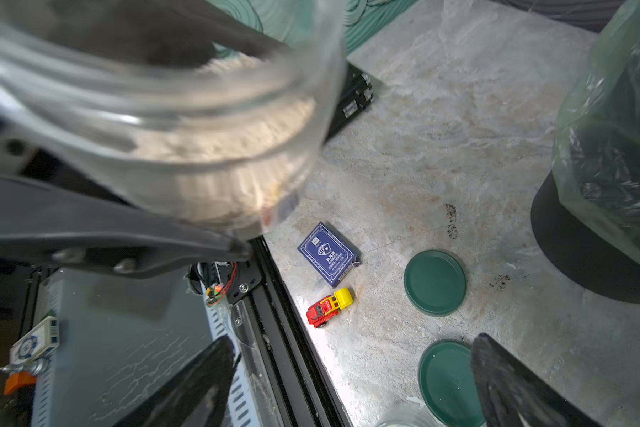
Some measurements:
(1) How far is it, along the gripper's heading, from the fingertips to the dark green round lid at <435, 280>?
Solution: Around 19.5 centimetres.
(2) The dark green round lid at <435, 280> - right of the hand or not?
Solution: Yes.
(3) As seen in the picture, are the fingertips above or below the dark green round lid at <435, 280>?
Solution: Below.
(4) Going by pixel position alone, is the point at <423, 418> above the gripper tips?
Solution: No.
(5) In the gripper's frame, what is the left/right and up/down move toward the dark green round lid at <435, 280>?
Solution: Right: 11.9 centimetres; down: 14.1 centimetres.
